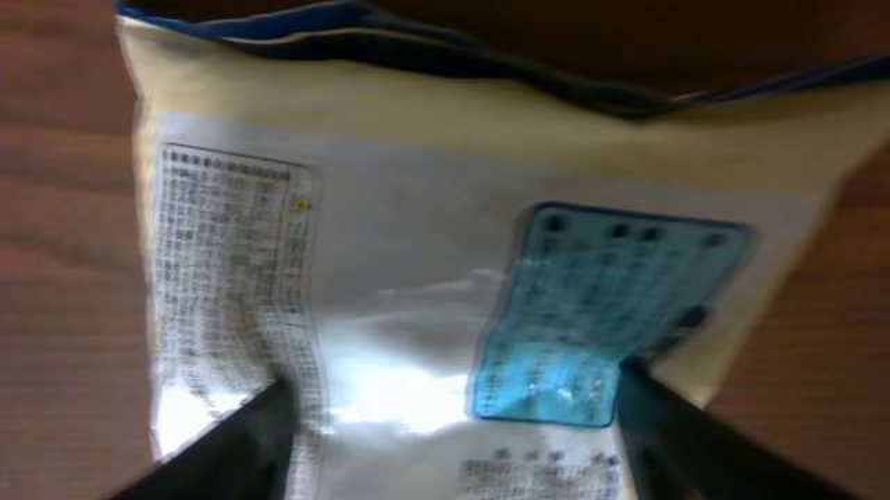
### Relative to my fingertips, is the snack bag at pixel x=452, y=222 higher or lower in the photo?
higher

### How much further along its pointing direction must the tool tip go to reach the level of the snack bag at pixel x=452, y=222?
12 mm

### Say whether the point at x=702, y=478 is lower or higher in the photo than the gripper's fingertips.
lower

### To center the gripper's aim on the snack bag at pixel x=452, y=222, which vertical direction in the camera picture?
up

